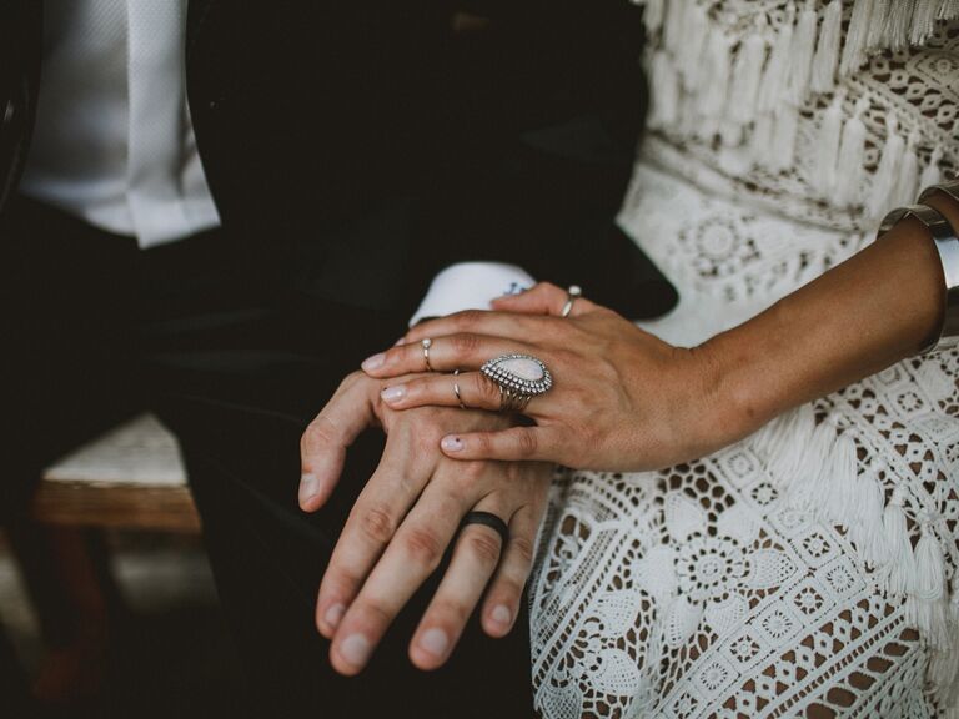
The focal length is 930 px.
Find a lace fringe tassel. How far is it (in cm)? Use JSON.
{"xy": [929, 591], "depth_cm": 39.3}
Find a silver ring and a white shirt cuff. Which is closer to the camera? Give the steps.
Silver ring: pixel (517, 380), depth ≈ 41.6 cm
White shirt cuff: pixel (471, 287), depth ≈ 50.4 cm
Compare the depths: 41.6 < 50.4
Closer: silver ring
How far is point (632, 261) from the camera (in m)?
0.510
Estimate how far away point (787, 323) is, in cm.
42.8
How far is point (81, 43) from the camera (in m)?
0.461
